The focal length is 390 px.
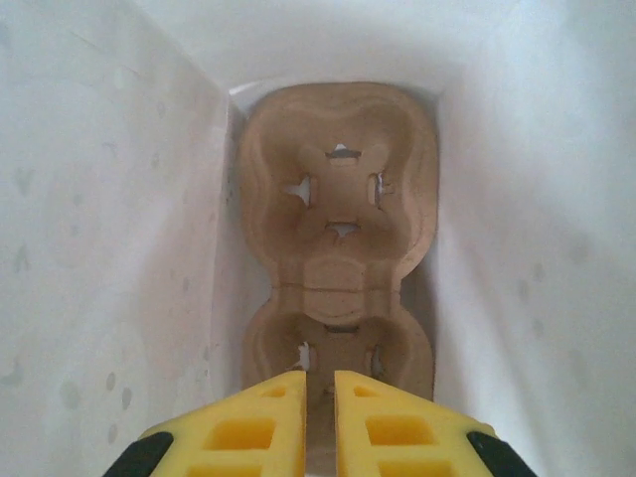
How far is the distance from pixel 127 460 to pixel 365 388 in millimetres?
45

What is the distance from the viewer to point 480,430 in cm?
6.4

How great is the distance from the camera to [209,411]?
0.070 meters

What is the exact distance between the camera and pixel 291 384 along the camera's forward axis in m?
0.081

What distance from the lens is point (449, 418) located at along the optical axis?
2.66 inches

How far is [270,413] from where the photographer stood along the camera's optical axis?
0.070m

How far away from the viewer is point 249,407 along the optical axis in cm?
7.2

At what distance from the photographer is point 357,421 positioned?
67 millimetres

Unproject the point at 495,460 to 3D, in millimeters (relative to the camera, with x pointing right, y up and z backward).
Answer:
(26, -32, -56)

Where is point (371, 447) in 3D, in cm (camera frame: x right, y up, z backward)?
(0.8, -3.2, -6.0)

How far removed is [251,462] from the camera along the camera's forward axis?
57 millimetres
